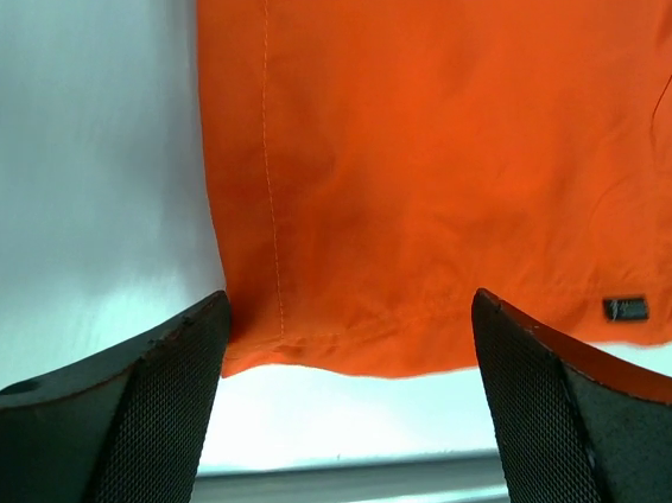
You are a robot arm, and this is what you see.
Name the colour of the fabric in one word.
Orange
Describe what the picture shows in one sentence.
Two dark, textured gripper fingers are held over a piece of orange fabric with stitched edges and a small dark tag, lying on a pale surface.
checking depth order, the spot at pixel (82,287) or the spot at pixel (653,74) nearer the camera?
the spot at pixel (82,287)
How much more distant from the viewpoint is the spot at pixel (366,64) than the spot at pixel (138,0)?
26 millimeters
How far does the small dark tag @ (623,307) lie from the point of view of this shot?
254 millimeters
